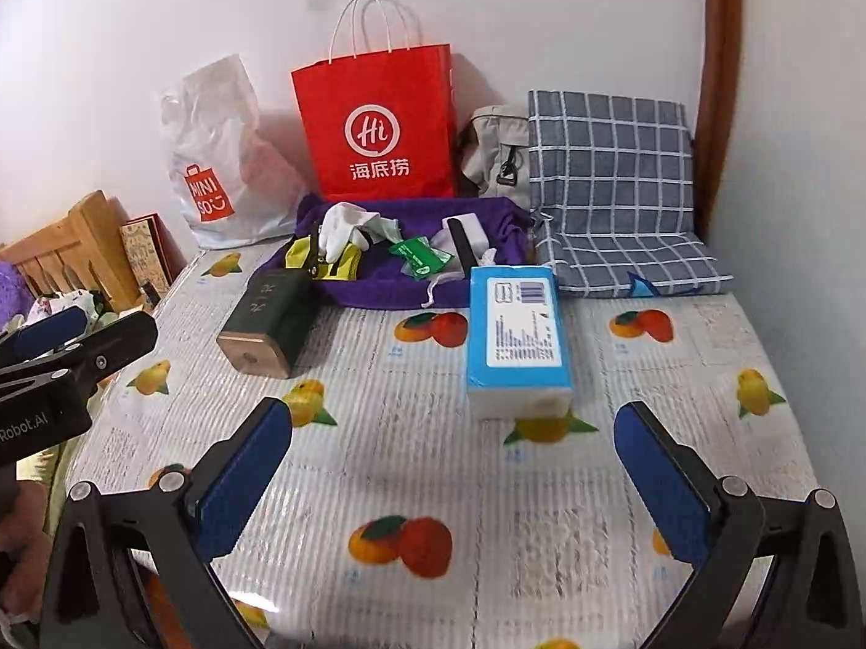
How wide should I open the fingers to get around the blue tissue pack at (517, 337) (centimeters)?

About 8.8 centimeters.

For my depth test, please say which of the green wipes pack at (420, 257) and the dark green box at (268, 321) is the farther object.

The green wipes pack.

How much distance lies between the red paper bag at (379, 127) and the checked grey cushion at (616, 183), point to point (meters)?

About 0.361 meters.

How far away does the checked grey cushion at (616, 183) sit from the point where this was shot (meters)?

About 0.503 meters.

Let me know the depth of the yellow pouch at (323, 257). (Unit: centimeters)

About 49.8 centimeters.

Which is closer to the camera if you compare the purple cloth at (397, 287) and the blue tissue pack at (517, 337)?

The blue tissue pack.

